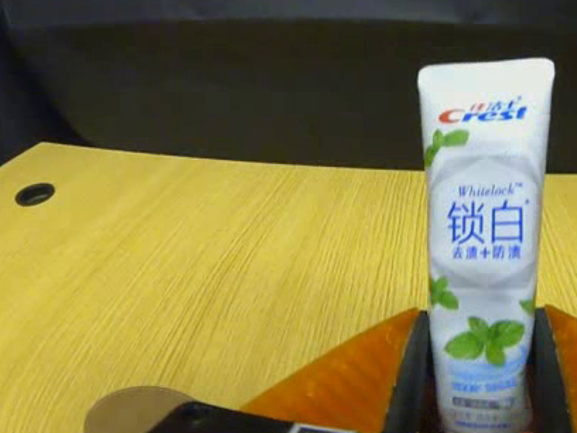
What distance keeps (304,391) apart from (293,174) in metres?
0.424

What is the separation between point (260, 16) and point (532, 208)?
16.96 inches

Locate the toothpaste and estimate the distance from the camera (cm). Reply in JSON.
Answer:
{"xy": [485, 183], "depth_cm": 10.4}

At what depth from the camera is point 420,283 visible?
0.338 metres

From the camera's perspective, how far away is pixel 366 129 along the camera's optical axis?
49.1 cm

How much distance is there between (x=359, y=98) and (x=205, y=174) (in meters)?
0.209

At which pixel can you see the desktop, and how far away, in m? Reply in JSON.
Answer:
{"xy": [231, 268], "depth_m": 0.385}

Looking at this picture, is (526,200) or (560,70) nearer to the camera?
(526,200)

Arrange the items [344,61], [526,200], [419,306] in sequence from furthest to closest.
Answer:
1. [344,61]
2. [419,306]
3. [526,200]

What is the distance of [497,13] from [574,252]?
0.277 meters

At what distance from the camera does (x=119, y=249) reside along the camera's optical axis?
0.414m

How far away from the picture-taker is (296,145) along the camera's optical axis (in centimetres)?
52.8

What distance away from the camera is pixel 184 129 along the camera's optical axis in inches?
22.08

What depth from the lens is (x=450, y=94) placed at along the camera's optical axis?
0.347 feet

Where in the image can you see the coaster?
[130,420]

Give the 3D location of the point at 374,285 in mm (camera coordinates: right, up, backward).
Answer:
(63, -60, -346)

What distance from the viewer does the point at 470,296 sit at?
0.112 metres

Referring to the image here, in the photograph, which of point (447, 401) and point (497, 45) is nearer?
point (447, 401)

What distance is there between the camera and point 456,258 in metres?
0.112

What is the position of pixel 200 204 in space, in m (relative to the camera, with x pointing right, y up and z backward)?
(-0.095, 0.011, -0.479)
